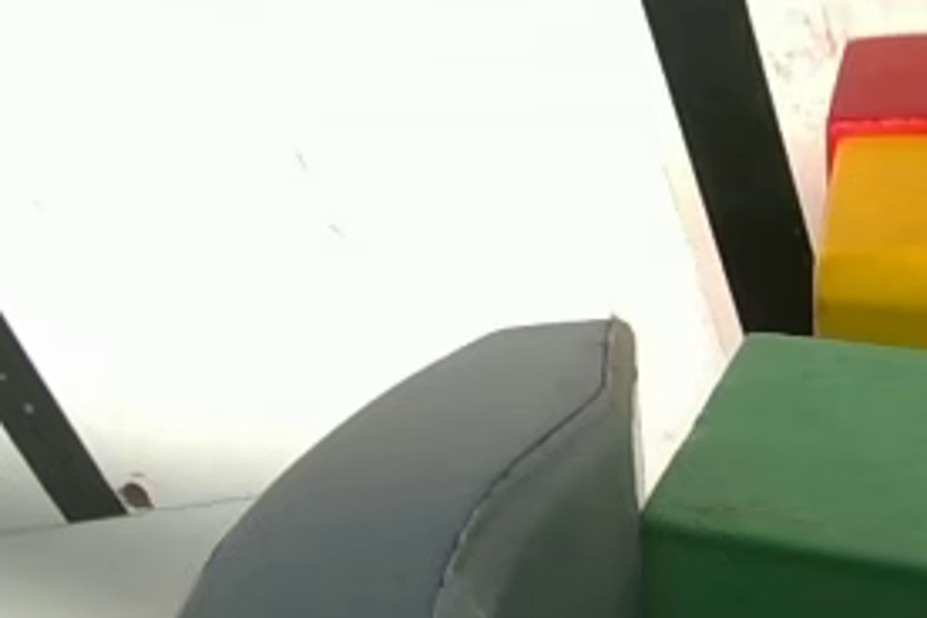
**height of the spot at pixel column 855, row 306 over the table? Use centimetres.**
8.1 cm.

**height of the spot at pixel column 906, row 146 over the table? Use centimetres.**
4.6 cm.

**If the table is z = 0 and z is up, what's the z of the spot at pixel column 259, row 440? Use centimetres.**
0.0 cm.

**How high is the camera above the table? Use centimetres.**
23.3 cm.

